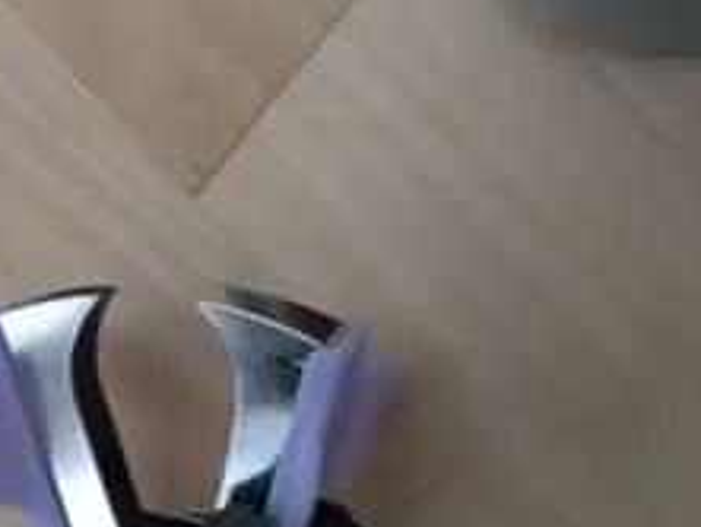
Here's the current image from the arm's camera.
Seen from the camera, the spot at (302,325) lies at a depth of 114 millimeters.
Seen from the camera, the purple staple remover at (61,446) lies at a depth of 114 millimeters.
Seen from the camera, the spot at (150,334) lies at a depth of 123 millimeters.
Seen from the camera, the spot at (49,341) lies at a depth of 117 millimeters.
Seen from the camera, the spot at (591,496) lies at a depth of 109 millimeters.
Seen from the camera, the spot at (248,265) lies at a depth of 120 millimeters.
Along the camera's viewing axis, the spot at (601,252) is 110 millimeters out.
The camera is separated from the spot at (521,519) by 111 millimeters.
